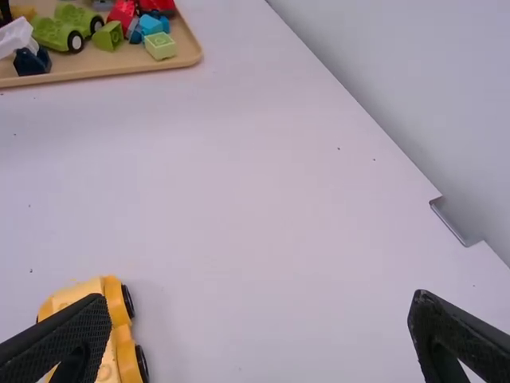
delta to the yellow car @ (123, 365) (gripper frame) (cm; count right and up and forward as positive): (-8.7, -11.4, +6.2)
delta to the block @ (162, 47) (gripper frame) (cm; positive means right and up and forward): (-13.5, +6.9, +41.2)
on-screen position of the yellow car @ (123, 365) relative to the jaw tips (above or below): below
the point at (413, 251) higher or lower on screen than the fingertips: higher
